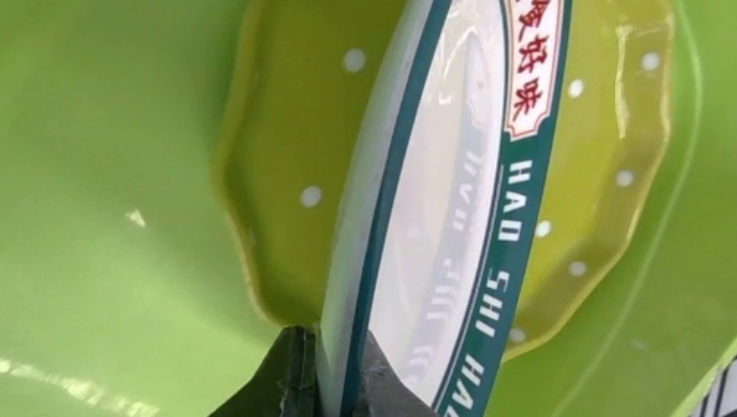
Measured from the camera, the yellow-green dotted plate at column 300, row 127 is 22.4 centimeters away.
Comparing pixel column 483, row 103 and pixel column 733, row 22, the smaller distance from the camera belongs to pixel column 483, row 103.
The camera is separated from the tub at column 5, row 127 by 18.5 centimeters.
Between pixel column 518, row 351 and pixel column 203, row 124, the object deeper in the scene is pixel column 518, row 351.
